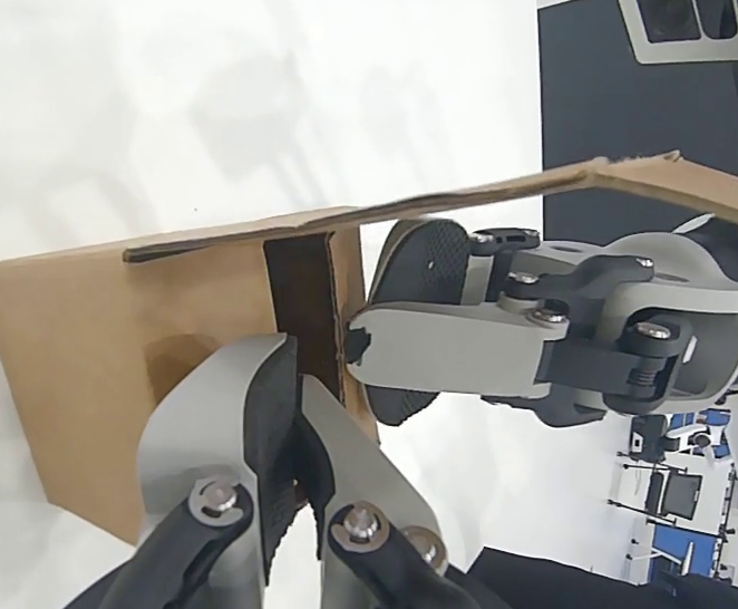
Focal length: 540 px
Q: quick q: the carton at (x=114, y=346) under 0.08 m from the cam? Yes or no?
A: No
Q: quick q: pixel (x=126, y=418) under 0.2 m from the cam? Yes or no?
A: Yes
Q: quick q: pixel (x=196, y=293) under 0.06 m from the cam? Yes or no?
A: No
Q: quick q: pixel (x=46, y=133) under 0.094 m from the cam? Yes or no?
A: No
Q: quick q: pixel (x=200, y=554) under 0.05 m from the cam? Yes or no?
A: No
